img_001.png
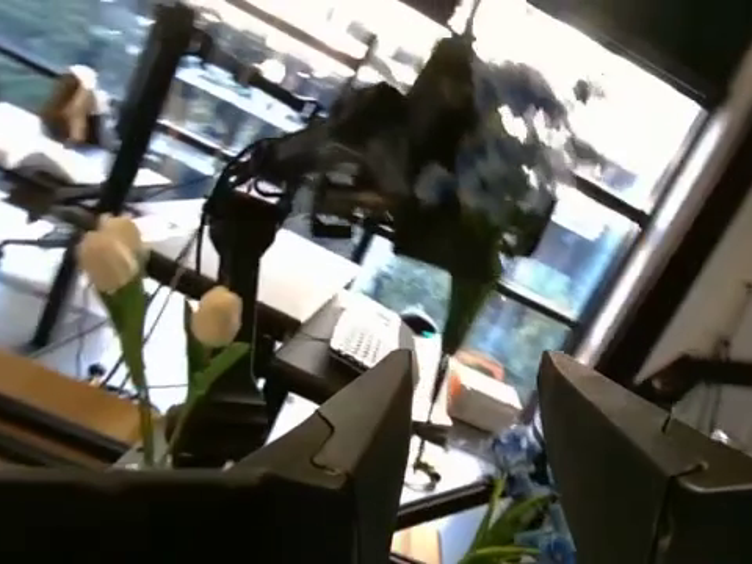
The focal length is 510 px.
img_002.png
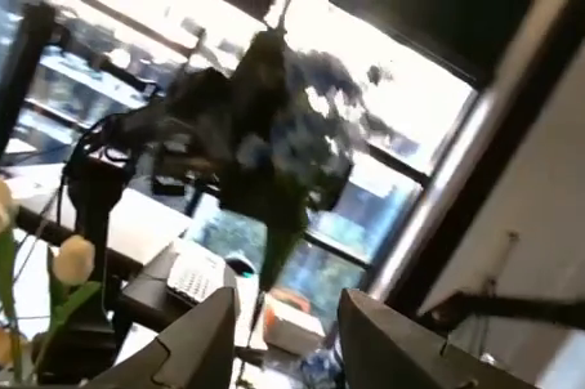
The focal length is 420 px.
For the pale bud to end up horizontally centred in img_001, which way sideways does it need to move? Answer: right
